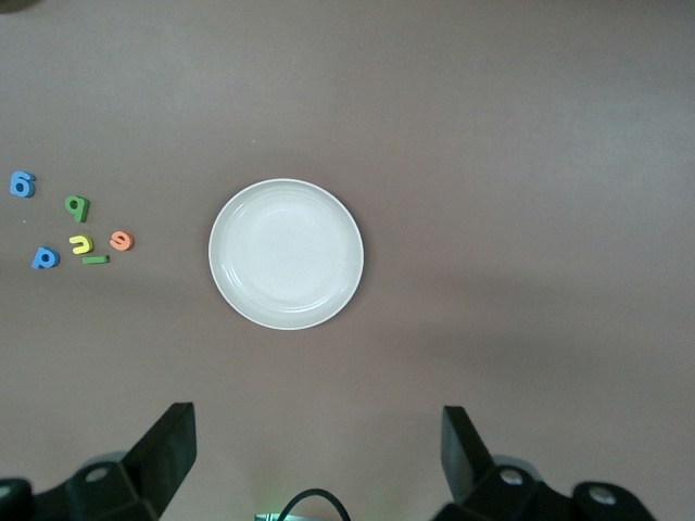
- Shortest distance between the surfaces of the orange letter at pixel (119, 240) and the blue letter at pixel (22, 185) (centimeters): 10.9
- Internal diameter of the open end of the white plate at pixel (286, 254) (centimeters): 18.8
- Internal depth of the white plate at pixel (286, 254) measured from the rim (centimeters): 1.7
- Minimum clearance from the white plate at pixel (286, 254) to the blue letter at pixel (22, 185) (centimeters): 23.8
